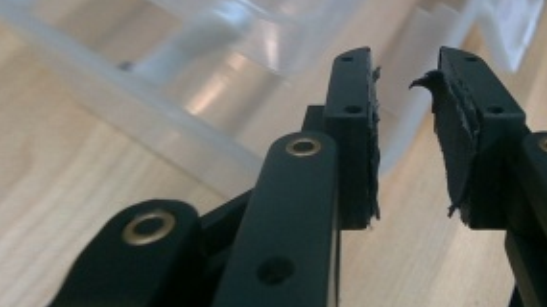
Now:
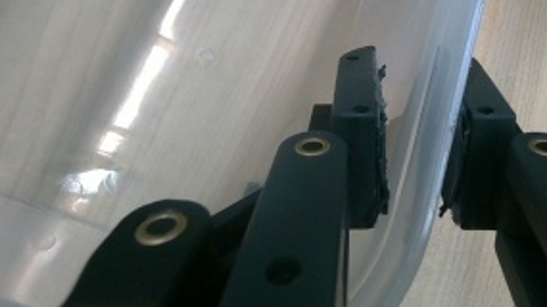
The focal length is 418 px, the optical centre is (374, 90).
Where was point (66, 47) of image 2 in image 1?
[204, 62]
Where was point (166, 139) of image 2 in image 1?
[254, 130]
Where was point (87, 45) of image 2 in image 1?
[217, 64]
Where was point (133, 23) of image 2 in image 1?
[247, 56]
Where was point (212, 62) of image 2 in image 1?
[291, 89]
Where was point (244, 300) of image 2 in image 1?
on the gripper
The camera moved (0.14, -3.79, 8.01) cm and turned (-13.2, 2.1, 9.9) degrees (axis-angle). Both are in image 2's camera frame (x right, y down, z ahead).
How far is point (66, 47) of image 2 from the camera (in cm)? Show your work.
In image 1: (204, 62)
Lens distortion: small
With the camera's turn undone = (204, 62) rotated by (13.2, -2.1, -9.9) degrees = (169, -5)
Parallax in x = 169 - 66 = 103 px
Pixels from centre = 169 - 374 = -205 px
Depth = (focal length * move right - pixels from centre * move ahead) / parallax = (418 * 0.14 - (-205) * 8.01) / 103 = (58.52 - (-1642.05)) / 103 = 1700.57 / 103 = 16.5 cm
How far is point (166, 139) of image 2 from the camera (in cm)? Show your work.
In image 1: (254, 130)
Lens distortion: small
With the camera's turn undone = (254, 130) rotated by (13.2, -2.1, -9.9) degrees = (238, 55)
Parallax in y = 55 - 139 = -84 px
Pixels from centre = 55 - 90 = -35 px
Depth = (focal length * move down - pixels from centre * move ahead) / parallax = (418 * (-3.79) - (-35) * 8.01) / (-84) = (-1584.22 - (-280.35)) / (-84) = -1303.87 / (-84) = 15.5 cm
